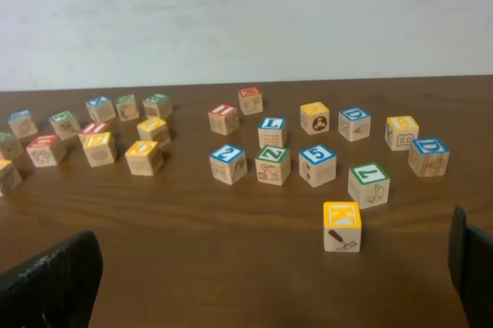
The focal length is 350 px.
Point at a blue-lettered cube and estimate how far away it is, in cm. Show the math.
Location: (429, 152)
Edges: (428, 138), (428, 176)
Apparent span = 176 - 138 = 38 px
Real span ≈ 4.0 cm
Depth = focal length * real span / apparent span = 350 * 4.0 / 38 = 36.8 cm
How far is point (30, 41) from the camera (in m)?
0.63
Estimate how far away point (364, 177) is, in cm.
33.3
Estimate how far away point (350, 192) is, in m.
0.35
